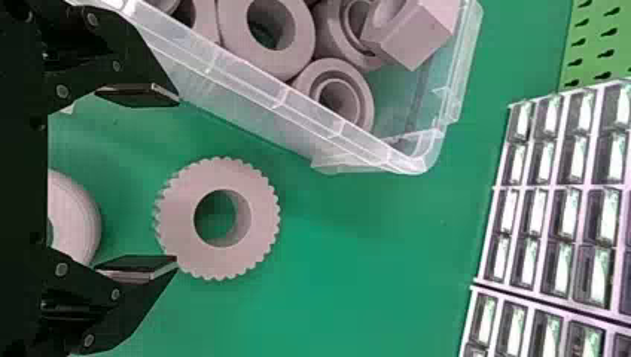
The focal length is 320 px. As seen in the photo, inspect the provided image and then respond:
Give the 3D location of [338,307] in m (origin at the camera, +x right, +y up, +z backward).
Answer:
(0.026, -0.153, -0.391)

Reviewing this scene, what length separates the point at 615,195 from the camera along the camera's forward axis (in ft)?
1.334

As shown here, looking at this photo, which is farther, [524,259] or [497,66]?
[497,66]

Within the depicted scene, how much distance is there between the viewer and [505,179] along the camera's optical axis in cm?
54.5

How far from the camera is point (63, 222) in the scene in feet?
0.780

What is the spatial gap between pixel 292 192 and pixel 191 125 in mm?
127

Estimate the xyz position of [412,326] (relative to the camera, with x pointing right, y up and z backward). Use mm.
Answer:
(136, -205, -452)

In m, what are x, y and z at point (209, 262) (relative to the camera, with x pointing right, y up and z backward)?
(-0.090, -0.068, -0.269)

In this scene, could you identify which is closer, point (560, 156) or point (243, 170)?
point (243, 170)

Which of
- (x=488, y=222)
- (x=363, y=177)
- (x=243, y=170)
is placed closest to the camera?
(x=243, y=170)

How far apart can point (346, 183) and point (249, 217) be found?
0.490ft

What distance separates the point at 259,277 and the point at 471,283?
365 millimetres

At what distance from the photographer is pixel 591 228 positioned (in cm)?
41.9

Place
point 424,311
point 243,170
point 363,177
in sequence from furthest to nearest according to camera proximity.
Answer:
point 424,311
point 363,177
point 243,170

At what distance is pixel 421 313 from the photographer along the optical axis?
46.2 centimetres

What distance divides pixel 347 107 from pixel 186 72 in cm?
18.2

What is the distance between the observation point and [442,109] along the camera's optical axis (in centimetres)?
29.0

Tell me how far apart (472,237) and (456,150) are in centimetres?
14.5

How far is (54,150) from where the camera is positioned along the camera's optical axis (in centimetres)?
26.2

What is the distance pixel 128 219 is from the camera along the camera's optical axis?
0.938ft

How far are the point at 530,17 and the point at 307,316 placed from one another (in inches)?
27.91

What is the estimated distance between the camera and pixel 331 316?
38.4cm
